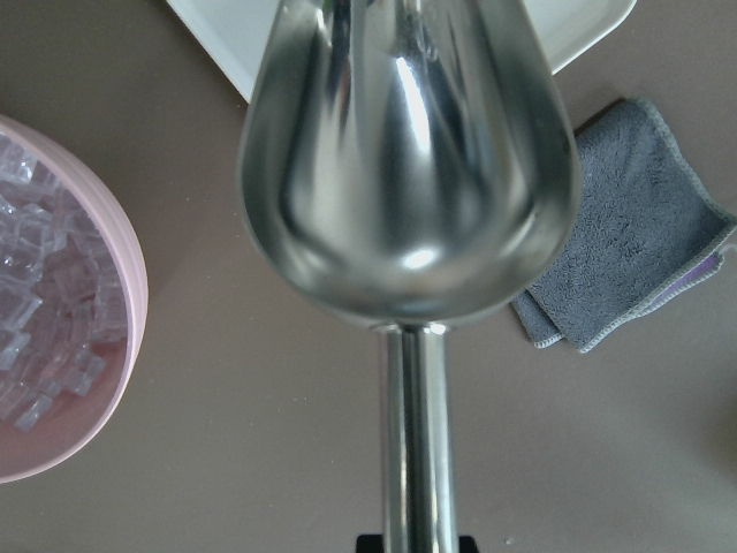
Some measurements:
### What distance is there between the surface at column 52, row 505 and the surface at column 485, row 270? I need it in cm.
41.5

### What distance is there between the surface at column 202, row 70 and the surface at column 122, row 469? I need it in cm.
28.3

### What distance is there between the surface at column 235, row 69 and the surface at column 51, row 214? I need it in cm.
12.6

### For this image, determine the depth of the surface at column 51, row 214. I need it in cm.
27.8

### i need the depth for the surface at column 235, row 69
I need it in cm.
30.1

### Is the surface at column 485, row 270 more remote from the camera than the surface at column 202, row 70? True or false?
false

### Camera-to-surface at column 658, row 222 range? I need it in cm.
33.5

### What's the camera's distance to the surface at column 52, row 505? I need it in cm.
39.3

